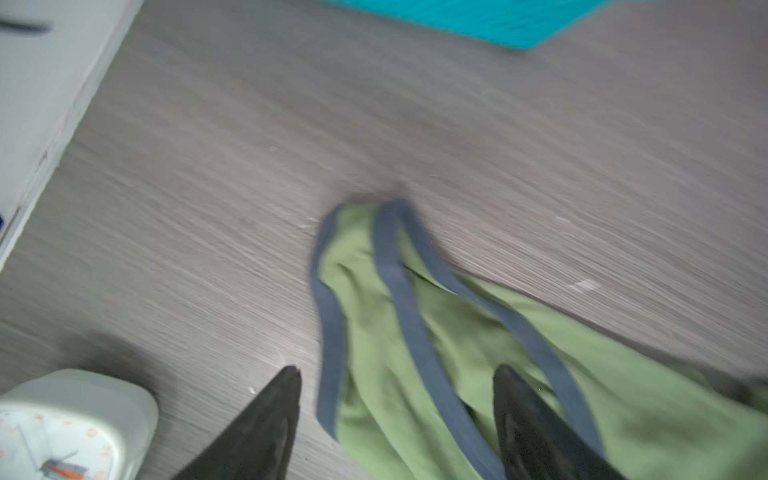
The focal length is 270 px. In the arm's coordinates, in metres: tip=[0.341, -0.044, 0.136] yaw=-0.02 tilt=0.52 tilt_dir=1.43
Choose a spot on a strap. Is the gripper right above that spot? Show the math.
Strap: at (396, 212)
Going straight down, the gripper lands at: (376, 310)
Error right in the image ≈ 0.016 m
Error up in the image ≈ 0.071 m
Image right, in the arm's axes = (cos(yaw), sin(yaw)) = (cos(-0.02), sin(-0.02)) = (1.000, -0.020)
Image up, in the arm's axes = (-sin(yaw), cos(yaw)) = (0.020, 1.000)
Move = error right × image right + error up × image up = 0.016 × (1.000, -0.020) + 0.071 × (0.020, 1.000) = (0.017, 0.071) m
Target = tip + move = (0.341, -0.044) + (0.017, 0.071) = (0.358, 0.027) m
Distance to move = √(0.017² + 0.071²) = 0.073 m
Lined up (within 0.02 m)? 0.073 ≥ 0.02, so no
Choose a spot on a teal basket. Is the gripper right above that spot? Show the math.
Teal basket: at (516, 24)
Going straight down, the gripper lands at: (376, 310)
Error right in the image ≈ 0.103 m
Error up in the image ≈ 0.198 m
Image right, in the arm's axes = (cos(yaw), sin(yaw)) = (cos(-0.02), sin(-0.02)) = (1.000, -0.020)
Image up, in the arm's axes = (-sin(yaw), cos(yaw)) = (0.020, 1.000)
Move = error right × image right + error up × image up = 0.103 × (1.000, -0.020) + 0.198 × (0.020, 1.000) = (0.107, 0.196) m
Target = tip + move = (0.341, -0.044) + (0.107, 0.196) = (0.448, 0.152) m
Distance to move = √(0.107² + 0.196²) = 0.223 m
Lined up (within 0.02 m)? 0.223 ≥ 0.02, so no
